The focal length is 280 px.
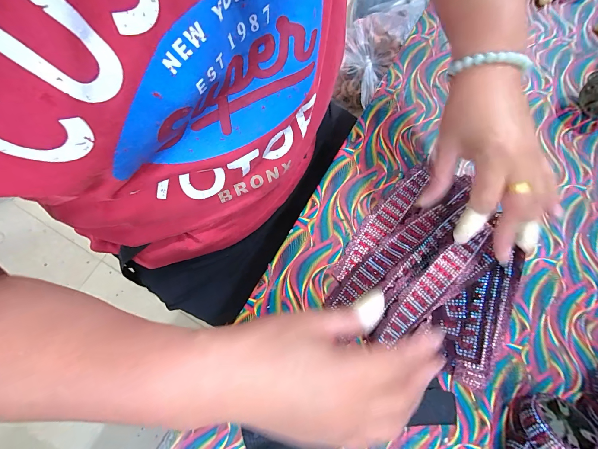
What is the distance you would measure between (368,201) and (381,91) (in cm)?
14.8

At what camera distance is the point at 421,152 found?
330mm

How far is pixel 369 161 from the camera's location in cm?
32.8

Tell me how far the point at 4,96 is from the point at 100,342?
0.137 m

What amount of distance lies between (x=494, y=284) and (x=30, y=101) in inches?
13.37

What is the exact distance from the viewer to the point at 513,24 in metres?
0.216

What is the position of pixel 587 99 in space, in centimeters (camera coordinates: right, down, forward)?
(34.2, -14.8, 33.5)

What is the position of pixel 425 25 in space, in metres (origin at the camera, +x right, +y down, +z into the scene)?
(0.170, -0.265, 0.378)

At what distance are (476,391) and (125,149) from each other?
0.343 m

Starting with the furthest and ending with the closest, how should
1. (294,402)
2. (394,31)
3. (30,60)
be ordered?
(394,31) > (294,402) > (30,60)

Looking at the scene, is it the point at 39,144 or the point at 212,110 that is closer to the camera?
the point at 39,144

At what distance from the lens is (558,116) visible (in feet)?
1.135

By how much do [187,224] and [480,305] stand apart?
29.2cm

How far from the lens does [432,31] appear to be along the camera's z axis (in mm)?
376

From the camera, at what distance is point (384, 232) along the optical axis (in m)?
0.302

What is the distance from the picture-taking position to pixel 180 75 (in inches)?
5.83

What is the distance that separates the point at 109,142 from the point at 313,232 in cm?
20.2

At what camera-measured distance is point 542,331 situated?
0.924 ft

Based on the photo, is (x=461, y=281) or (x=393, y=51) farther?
(x=393, y=51)

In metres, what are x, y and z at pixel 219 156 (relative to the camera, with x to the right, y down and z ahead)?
(-0.062, -0.052, 0.219)

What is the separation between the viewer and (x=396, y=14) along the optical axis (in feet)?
3.363

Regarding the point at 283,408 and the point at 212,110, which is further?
the point at 212,110

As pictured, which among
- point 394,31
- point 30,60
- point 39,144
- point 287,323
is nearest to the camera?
point 30,60
